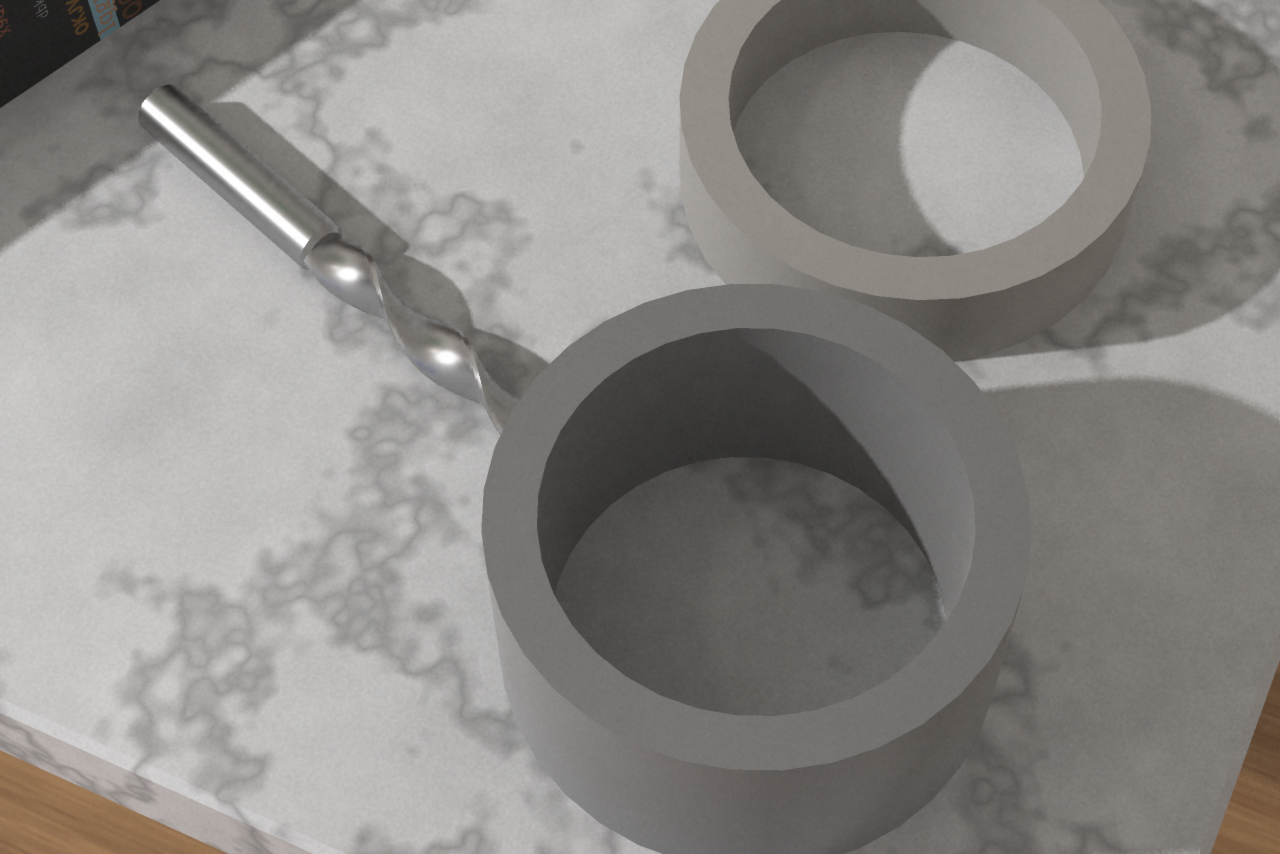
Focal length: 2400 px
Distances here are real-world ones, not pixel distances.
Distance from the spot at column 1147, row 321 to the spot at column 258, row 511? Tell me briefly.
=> It comes to 0.184 metres.
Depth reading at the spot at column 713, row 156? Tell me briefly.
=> 0.483 metres or so.
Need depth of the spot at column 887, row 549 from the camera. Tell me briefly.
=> Close to 0.465 metres.
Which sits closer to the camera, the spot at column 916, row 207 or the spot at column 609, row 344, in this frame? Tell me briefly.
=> Should be the spot at column 609, row 344.
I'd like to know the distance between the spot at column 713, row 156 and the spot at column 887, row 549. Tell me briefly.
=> Estimated: 0.087 metres.
